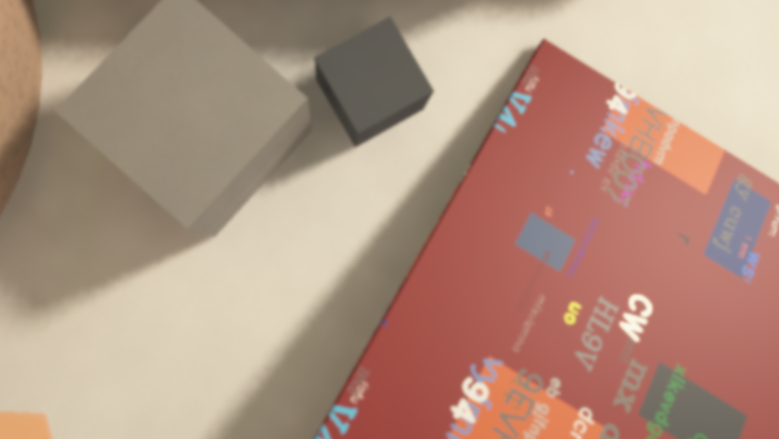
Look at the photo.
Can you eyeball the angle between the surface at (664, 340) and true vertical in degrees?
About 76 deg
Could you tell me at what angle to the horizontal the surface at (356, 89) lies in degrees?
About 0 deg
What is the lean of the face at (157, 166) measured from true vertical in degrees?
About 90 deg
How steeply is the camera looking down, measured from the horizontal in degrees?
About 84 deg
